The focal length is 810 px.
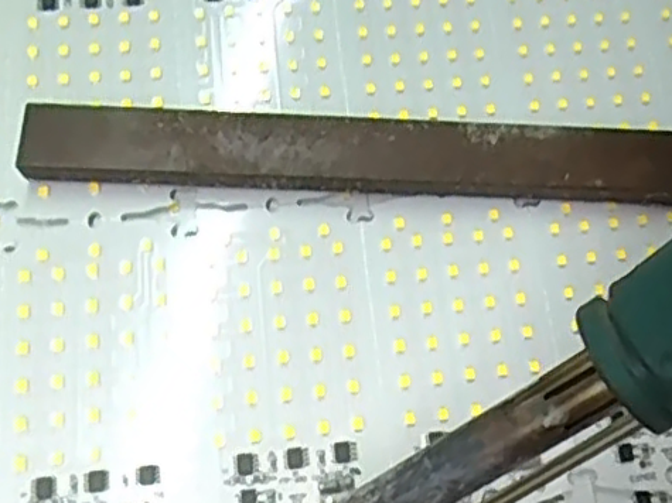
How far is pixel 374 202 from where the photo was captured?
0.238 metres

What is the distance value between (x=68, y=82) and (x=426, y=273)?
0.394 feet

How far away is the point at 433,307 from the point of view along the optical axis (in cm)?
22.8

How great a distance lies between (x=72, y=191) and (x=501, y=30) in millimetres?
140

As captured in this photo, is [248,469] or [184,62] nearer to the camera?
[248,469]

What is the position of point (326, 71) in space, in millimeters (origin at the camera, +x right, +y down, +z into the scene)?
(-3, -55, 250)

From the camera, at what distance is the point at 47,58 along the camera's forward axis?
0.248 meters

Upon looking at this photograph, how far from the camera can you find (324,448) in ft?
0.699

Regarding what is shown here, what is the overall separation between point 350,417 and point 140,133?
0.098 m

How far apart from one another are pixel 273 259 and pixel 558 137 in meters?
0.090

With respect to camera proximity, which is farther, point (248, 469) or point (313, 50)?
point (313, 50)

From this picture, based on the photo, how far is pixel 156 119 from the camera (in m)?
0.232

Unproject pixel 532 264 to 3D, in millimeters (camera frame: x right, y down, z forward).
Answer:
(57, 4, 232)

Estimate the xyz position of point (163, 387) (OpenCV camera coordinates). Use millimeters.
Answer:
(-45, 36, 217)

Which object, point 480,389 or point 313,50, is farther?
point 313,50

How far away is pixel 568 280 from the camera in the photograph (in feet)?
0.754

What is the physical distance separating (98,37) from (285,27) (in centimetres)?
5.7

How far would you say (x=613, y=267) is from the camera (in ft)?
0.757

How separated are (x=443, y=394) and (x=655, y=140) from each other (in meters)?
0.099

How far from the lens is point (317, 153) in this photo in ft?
0.754

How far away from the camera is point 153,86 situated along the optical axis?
0.807 feet
